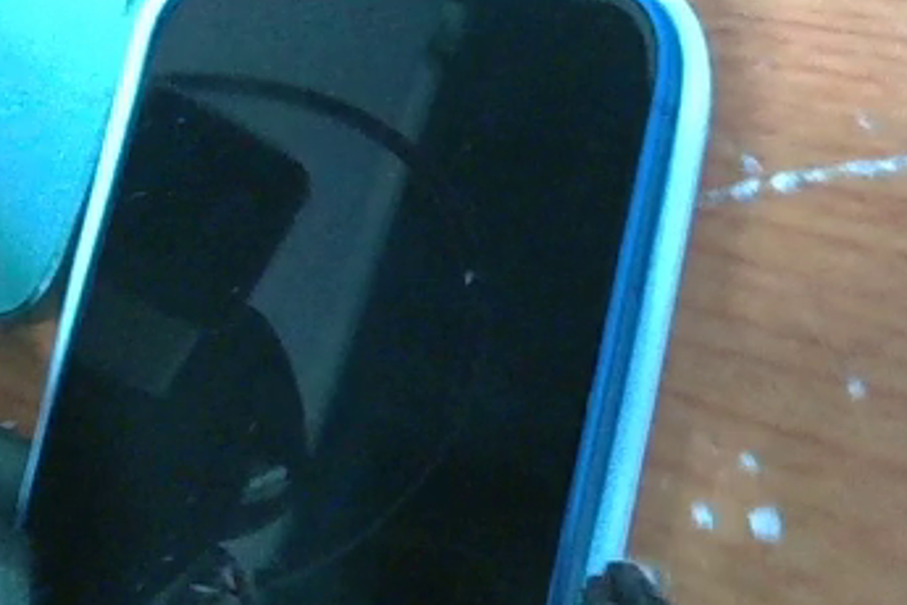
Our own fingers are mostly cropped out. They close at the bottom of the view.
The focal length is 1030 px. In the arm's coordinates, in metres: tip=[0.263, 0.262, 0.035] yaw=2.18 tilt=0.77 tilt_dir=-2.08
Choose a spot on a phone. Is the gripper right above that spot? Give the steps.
Phone: pixel (364, 332)
Spot straight below the gripper: (464, 587)
Gap right in the image ≈ -0.012 m
Gap up in the image ≈ 0.027 m
Image right, in the arm's axes = (cos(yaw), sin(yaw)) = (cos(2.18), sin(2.18)) = (-0.572, 0.820)
Image up, in the arm's axes = (-sin(yaw), cos(yaw)) = (-0.820, -0.572)
Move = gap right * image right + gap up * image up = -0.012 * (-0.572, 0.820) + 0.027 * (-0.820, -0.572) = (-0.015, -0.025) m
Target = tip + move = (0.263, 0.262) + (-0.015, -0.025) = (0.248, 0.237) m
Distance to move = sqrt((-0.015)^2 + (-0.025)^2) = 0.029 m
Lined up (within 0.02 m)? 0.029 >= 0.02, so no
